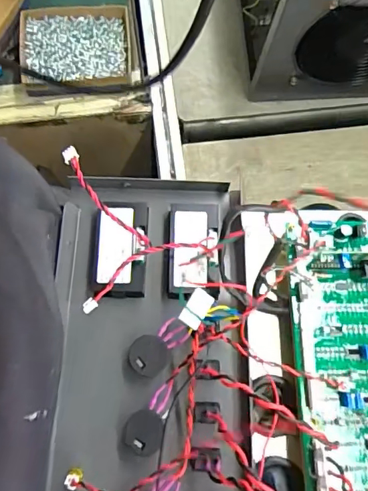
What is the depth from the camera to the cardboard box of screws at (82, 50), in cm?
75.2
